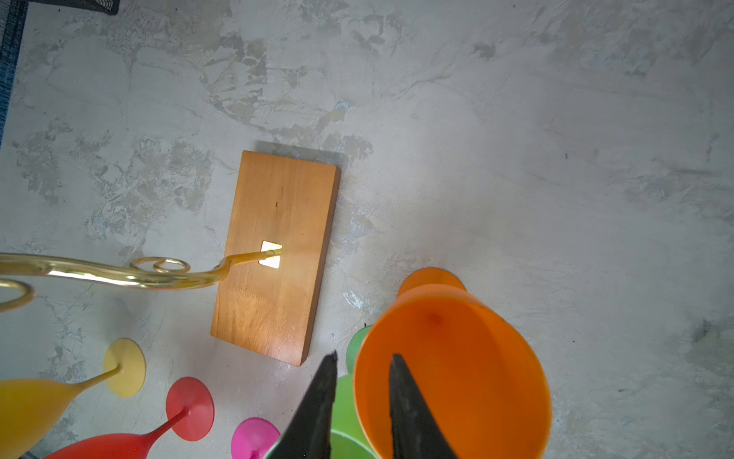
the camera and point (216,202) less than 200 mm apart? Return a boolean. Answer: false
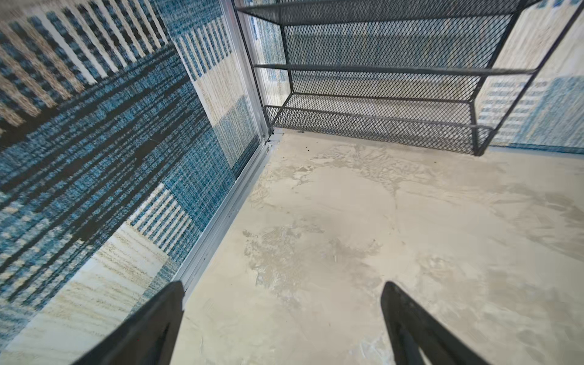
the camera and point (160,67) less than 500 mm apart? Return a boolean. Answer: true
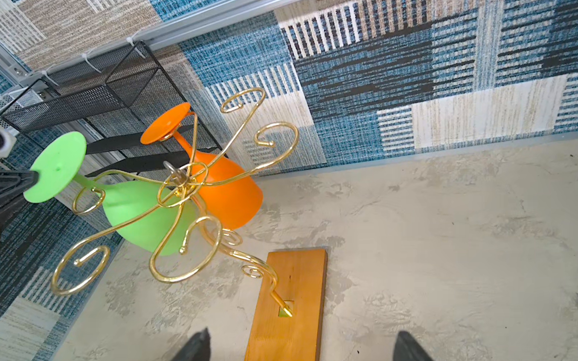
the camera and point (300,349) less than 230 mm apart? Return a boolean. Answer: false
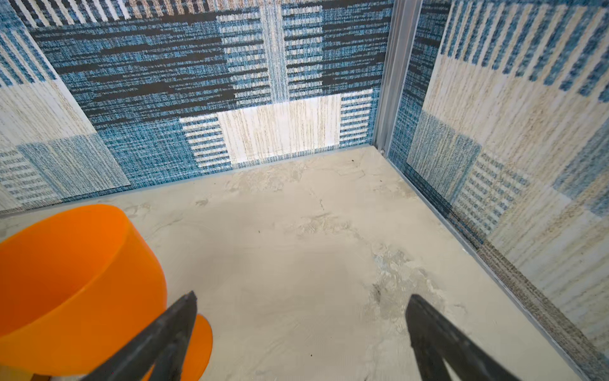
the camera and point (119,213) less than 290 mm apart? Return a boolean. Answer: true
